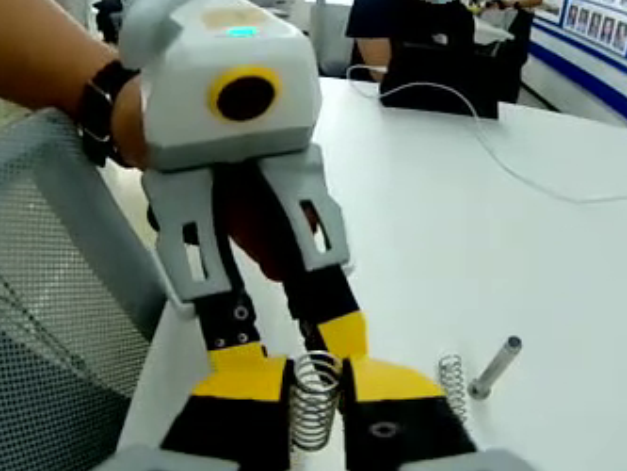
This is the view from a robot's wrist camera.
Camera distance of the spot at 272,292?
31.0cm

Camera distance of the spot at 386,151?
51.4cm

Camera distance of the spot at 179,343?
26.2cm

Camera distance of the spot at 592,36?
238.7cm

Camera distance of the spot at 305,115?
16.4cm

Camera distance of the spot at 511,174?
49.6cm

